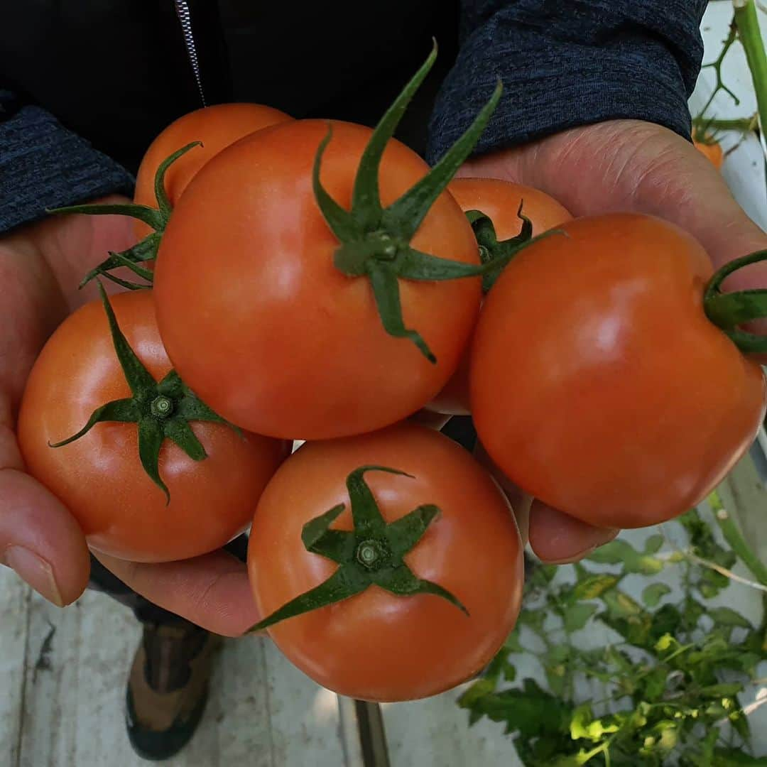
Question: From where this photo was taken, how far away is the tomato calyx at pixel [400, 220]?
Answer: 0.28 m

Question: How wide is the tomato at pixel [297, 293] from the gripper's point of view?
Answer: 0.08 m

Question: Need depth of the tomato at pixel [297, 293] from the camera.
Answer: 0.28 m

